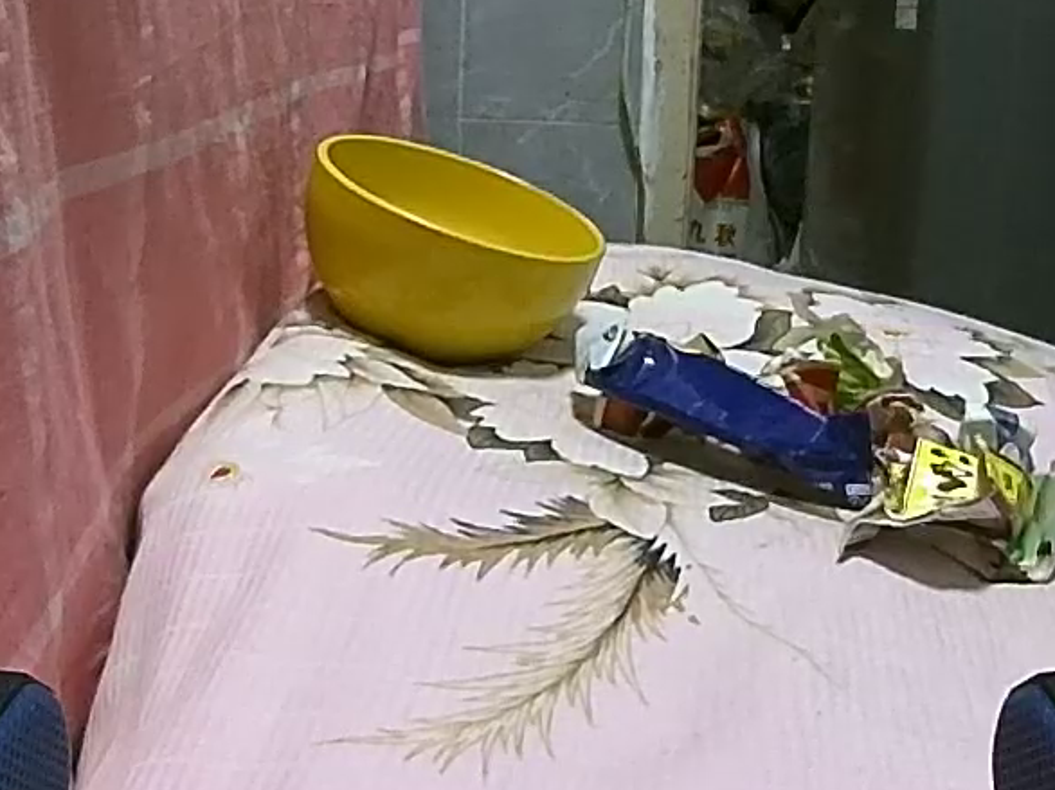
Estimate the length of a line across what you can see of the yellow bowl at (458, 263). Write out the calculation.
Actual size ~ 12.3 cm
Edges: (304, 201), (571, 308)
Size in the image = sqrt((571 - 304)**2 + (308 - 201)**2) = 288 px
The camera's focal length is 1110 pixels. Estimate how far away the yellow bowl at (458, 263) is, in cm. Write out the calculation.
Depth = focal length * actual size / size in the image = 1110 * 12.3 / 288 = 47.4 cm
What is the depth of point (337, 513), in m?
0.332
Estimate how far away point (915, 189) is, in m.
1.326
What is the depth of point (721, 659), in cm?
28.9
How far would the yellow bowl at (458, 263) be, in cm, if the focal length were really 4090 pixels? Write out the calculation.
Depth = focal length * actual size / size in the image = 4090 * 12.3 / 288 = 174.7 cm
